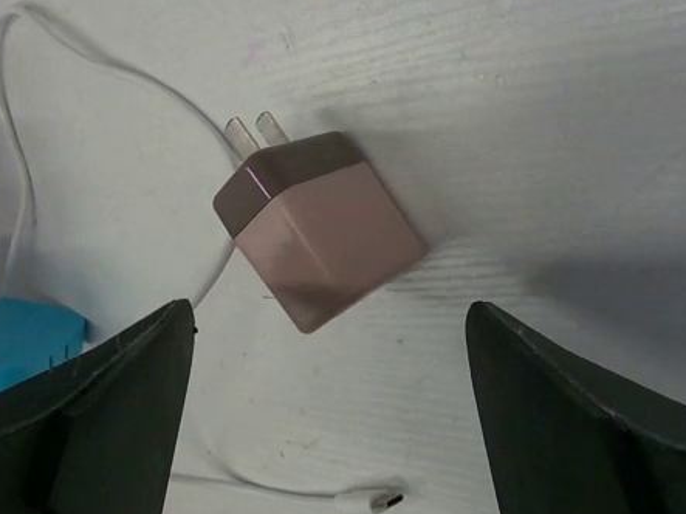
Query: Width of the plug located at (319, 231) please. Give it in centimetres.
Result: Measured across, the plug located at (319, 231) comes to 4.4 cm.
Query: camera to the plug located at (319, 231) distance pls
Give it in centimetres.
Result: The depth of the plug located at (319, 231) is 14.7 cm.
